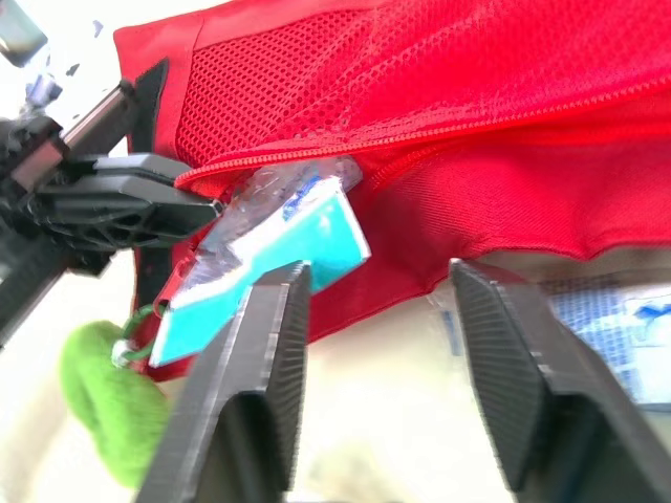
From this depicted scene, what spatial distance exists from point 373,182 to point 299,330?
7.1 cm

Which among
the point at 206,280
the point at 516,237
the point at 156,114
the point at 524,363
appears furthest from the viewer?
the point at 156,114

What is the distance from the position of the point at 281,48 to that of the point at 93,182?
0.317 feet

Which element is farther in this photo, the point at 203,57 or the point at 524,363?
the point at 203,57

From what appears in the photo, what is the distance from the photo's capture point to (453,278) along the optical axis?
11.0 cm

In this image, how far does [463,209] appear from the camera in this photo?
11.2cm

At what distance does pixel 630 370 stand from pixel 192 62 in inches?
8.32

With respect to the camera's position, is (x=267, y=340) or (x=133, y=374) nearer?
(x=267, y=340)

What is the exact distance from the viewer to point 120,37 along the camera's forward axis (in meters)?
0.224

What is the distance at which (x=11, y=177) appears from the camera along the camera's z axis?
139 mm

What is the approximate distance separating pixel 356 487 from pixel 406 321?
0.060 metres

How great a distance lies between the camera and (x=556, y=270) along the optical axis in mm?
115

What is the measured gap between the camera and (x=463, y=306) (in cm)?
10.0

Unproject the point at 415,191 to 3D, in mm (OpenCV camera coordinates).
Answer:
(24, -18, 126)

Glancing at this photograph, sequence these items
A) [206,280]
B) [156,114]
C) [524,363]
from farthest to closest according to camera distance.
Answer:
1. [156,114]
2. [206,280]
3. [524,363]

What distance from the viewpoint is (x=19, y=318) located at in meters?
0.146

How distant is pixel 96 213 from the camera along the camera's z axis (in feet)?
0.476

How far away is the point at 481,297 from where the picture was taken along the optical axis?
8.4cm

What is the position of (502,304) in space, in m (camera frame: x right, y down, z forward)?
(0.030, 0.010, 0.073)

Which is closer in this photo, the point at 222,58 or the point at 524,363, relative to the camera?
the point at 524,363

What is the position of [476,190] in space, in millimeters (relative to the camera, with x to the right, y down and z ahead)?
(38, -16, 112)

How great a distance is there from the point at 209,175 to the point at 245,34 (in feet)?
0.312

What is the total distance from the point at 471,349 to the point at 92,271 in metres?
0.151
